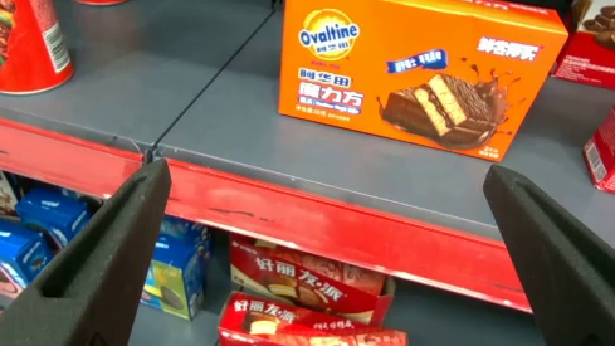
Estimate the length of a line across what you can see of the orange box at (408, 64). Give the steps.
True size ≈ 17.7 cm
Endpoints: (283, 42), (539, 88)
Size in pixels = sqrt((539 - 283)^2 + (88 - 42)^2) = 260 px
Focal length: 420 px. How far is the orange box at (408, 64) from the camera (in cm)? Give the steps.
Depth = focal length * true size / size in pixels = 420 * 17.7 / 260 = 28.6 cm
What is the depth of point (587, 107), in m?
0.41
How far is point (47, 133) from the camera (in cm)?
30.1
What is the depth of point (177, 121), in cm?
32.4
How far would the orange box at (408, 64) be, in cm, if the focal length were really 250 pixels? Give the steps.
Depth = focal length * true size / size in pixels = 250 * 17.7 / 260 = 17.0 cm
